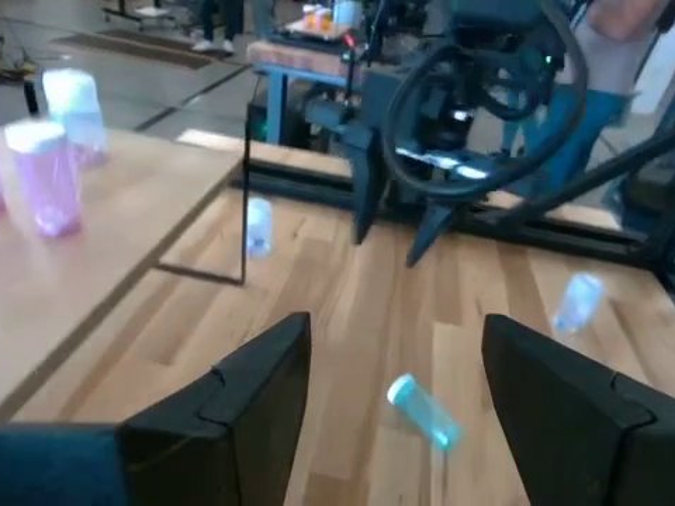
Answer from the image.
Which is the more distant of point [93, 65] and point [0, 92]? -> Of point [93, 65] and point [0, 92], the one farther from the camera is point [93, 65].
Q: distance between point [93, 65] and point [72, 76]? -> Between point [93, 65] and point [72, 76], the distance is 402.8 cm.
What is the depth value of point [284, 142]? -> The scene depth at point [284, 142] is 176.9 cm.
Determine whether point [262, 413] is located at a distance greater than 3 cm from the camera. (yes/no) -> yes
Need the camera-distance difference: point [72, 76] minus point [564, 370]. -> Compared with point [564, 370], point [72, 76] is farther from the lens by 26.4 cm.
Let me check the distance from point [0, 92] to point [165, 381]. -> A string stretched from point [0, 92] to point [165, 381] would measure 351.2 cm.
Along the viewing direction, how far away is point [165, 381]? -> As far as I can tell, point [165, 381] is 37.5 cm from the camera.
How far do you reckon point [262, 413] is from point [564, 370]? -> The straight-line distance between point [262, 413] and point [564, 370] is 5.0 cm.
